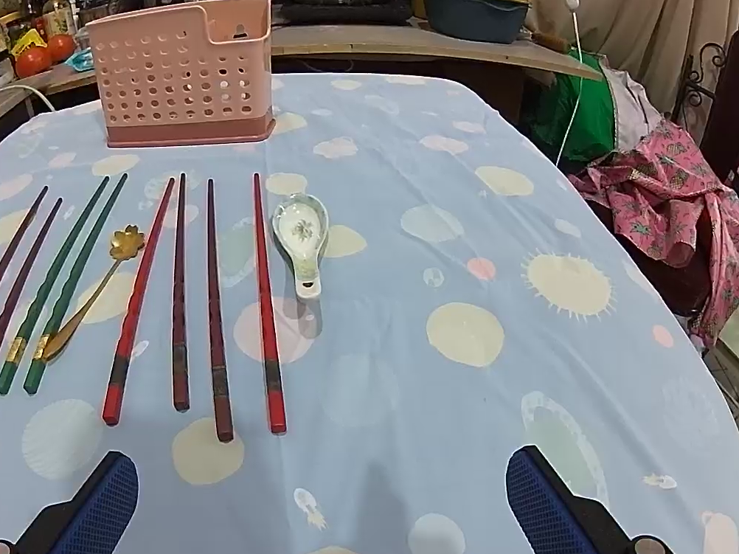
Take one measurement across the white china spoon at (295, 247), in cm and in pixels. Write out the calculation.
Real size ~ 3.2 cm
Opposite edges: (277, 247), (326, 247)
Apparent size = 326 - 277 = 49 px
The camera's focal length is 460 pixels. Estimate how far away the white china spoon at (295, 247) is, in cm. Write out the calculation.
Distance = focal length * real size / apparent size = 460 * 3.2 / 49 = 30.0 cm
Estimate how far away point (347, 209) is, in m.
0.331
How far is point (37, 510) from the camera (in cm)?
17.3
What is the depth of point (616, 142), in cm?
80.7
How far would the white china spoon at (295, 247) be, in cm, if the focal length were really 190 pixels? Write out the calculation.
Distance = focal length * real size / apparent size = 190 * 3.2 / 49 = 12.4 cm
